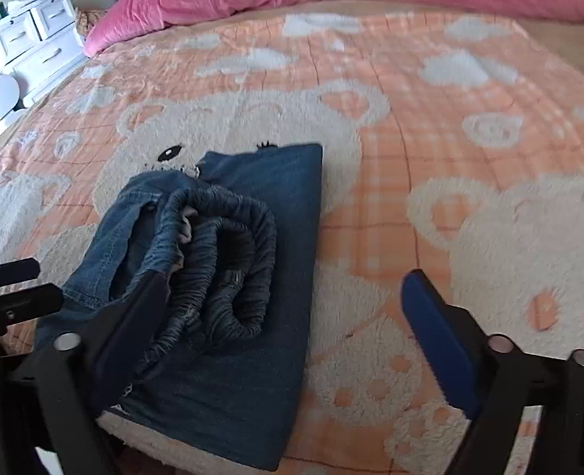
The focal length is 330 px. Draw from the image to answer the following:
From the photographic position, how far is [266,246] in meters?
0.197

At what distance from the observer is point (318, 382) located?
173 millimetres

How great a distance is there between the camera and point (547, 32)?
0.423 m

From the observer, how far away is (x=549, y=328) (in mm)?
147

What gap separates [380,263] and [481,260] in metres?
0.068

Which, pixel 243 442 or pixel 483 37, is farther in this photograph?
pixel 483 37

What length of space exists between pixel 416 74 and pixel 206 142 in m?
0.270

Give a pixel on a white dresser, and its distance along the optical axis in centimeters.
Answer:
[38, 39], 106.0 centimeters

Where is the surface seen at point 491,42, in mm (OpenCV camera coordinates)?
(326, -294, 392)

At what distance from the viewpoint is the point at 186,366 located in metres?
0.180

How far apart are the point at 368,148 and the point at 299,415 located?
226 millimetres

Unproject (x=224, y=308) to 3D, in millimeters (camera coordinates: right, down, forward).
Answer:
(-35, 38, 170)

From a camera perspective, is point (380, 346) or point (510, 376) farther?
point (380, 346)

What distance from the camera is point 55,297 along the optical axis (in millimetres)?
164

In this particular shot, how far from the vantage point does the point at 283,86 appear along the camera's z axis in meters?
0.393

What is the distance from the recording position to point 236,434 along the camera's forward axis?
15.8cm

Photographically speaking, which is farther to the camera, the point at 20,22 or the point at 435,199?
the point at 20,22

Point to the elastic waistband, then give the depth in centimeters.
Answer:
(222, 254), 19.2 centimeters

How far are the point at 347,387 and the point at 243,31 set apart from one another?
2.131 ft
